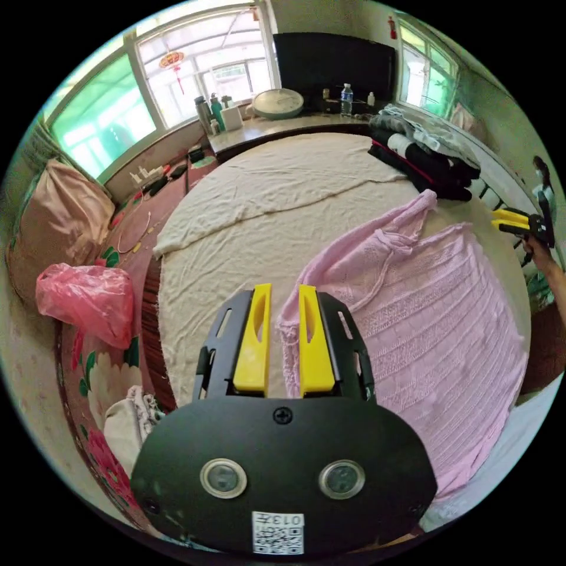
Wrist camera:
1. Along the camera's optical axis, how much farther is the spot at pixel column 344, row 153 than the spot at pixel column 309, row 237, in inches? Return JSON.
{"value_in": 5.9}
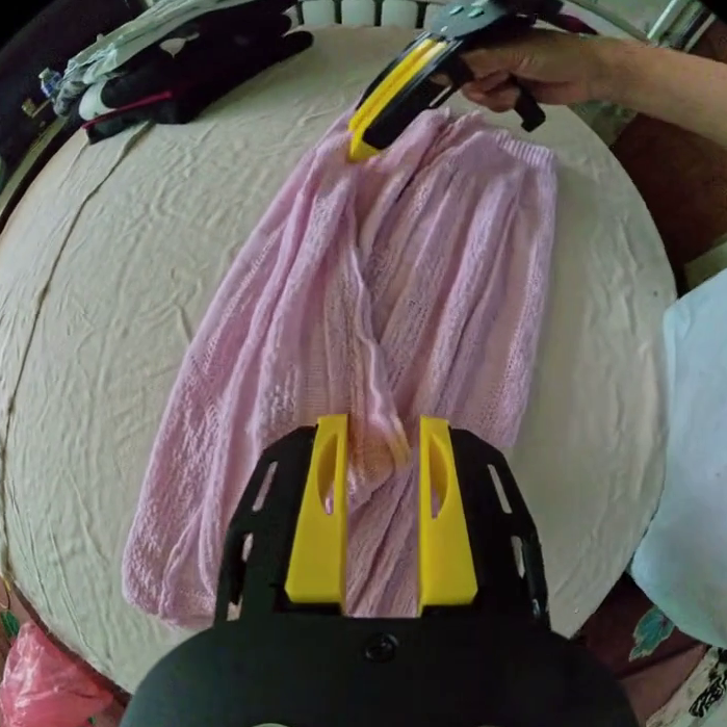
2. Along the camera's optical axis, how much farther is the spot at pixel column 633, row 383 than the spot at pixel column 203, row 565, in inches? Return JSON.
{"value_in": 1.8}
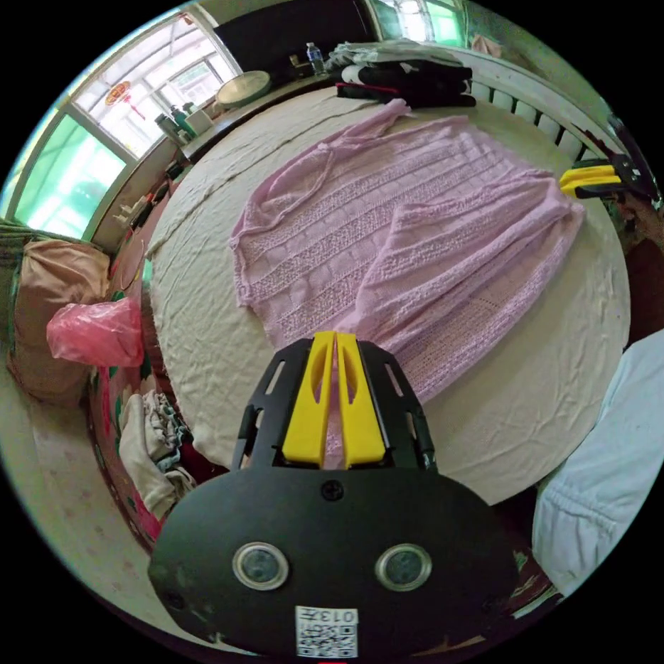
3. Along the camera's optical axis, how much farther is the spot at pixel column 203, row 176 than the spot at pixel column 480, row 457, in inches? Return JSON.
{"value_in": 10.7}
